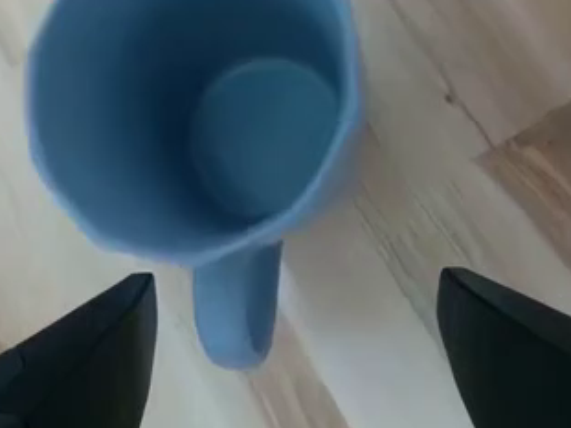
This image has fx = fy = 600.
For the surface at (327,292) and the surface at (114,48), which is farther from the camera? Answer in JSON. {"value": "surface at (327,292)"}
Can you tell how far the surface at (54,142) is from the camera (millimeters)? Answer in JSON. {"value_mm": 152}
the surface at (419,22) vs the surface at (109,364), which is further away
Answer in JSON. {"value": "surface at (419,22)"}
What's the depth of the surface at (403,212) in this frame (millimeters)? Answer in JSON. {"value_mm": 227}
